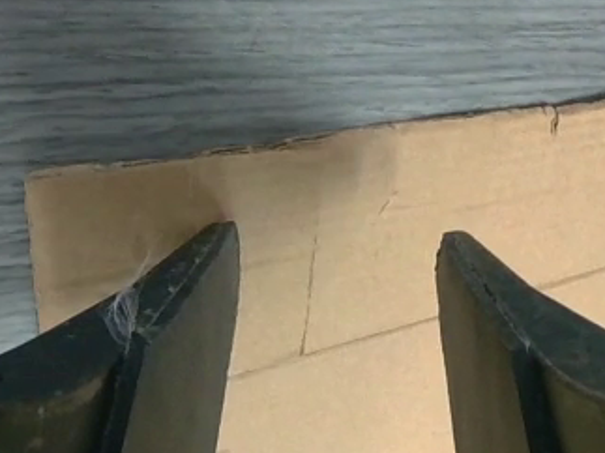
Prompt: Which is at a greater distance from the camera, point column 596, row 380 or point column 319, row 118?
Response: point column 319, row 118

Prompt: What's the camera's distance to point column 218, row 109? Round it.
Response: 6 inches

Prompt: Give an estimate of the distance between point column 596, row 380 and point column 92, row 199. Round it.
Response: 4 inches

Prompt: If I drew a straight line from point column 319, row 118 to point column 476, row 364, how long would it be? Round it.
Response: 3 inches

Prompt: Report the depth value at point column 590, row 128. Round it.
Response: 8 inches

Prompt: How far back from the lens is point column 92, row 199? Round it.
Response: 5 inches

Prompt: Depth to point column 368, row 6, please. Round it.
Response: 6 inches

Prompt: How far does point column 476, row 364 lie from the point of view of this shot? Round it.
Response: 4 inches

